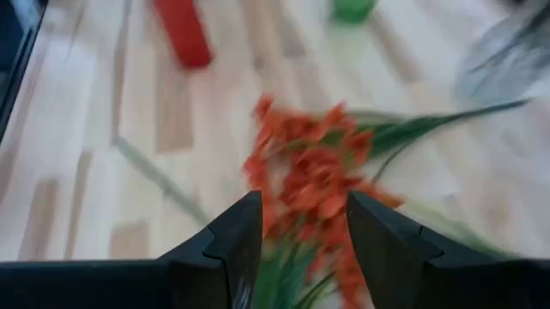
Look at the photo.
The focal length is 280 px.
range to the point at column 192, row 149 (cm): 31.8
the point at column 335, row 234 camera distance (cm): 23.9
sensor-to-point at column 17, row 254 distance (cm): 26.9
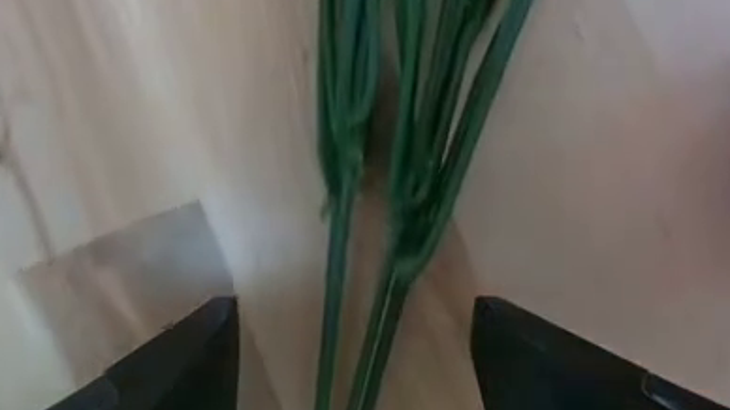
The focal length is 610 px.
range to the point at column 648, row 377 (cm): 7.7
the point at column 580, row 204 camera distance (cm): 11.9
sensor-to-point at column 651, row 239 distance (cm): 11.9
